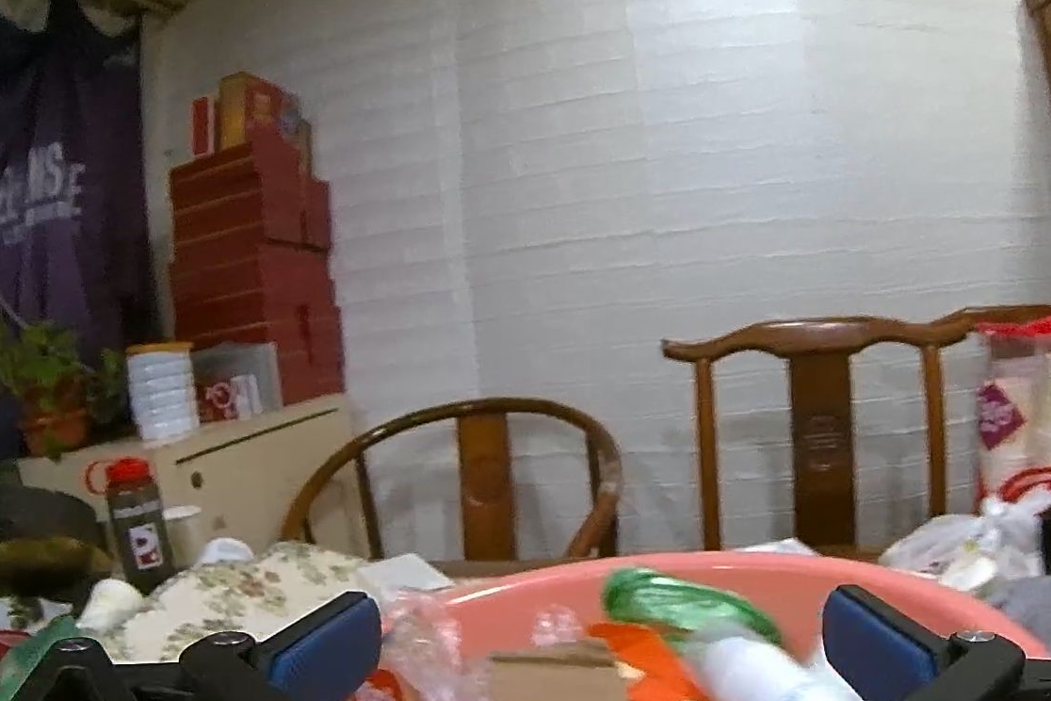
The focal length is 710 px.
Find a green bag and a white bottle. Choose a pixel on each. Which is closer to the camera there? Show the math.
Green bag: pixel (676, 604), depth ≈ 37.6 cm
White bottle: pixel (775, 693), depth ≈ 25.8 cm
Compare the depths: 25.8 < 37.6
Answer: white bottle
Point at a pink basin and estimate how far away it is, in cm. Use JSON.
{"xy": [935, 590], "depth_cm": 34.1}
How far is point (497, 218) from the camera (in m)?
1.544
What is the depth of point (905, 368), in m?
1.463
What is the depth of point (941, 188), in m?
1.399
